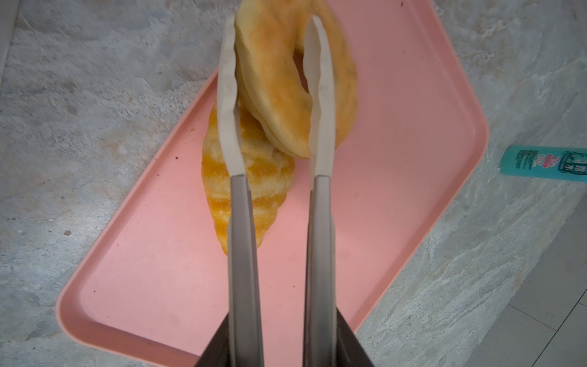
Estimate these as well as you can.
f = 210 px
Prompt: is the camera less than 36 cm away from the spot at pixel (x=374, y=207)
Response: yes

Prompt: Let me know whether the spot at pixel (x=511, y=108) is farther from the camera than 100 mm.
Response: yes

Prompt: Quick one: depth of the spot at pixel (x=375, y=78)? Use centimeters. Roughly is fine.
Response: about 19 cm

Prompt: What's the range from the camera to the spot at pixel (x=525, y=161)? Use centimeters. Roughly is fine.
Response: about 26 cm

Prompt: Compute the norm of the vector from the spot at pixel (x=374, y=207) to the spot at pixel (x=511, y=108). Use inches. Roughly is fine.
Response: about 9 in

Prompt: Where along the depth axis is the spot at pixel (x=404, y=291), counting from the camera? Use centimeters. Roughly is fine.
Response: about 28 cm

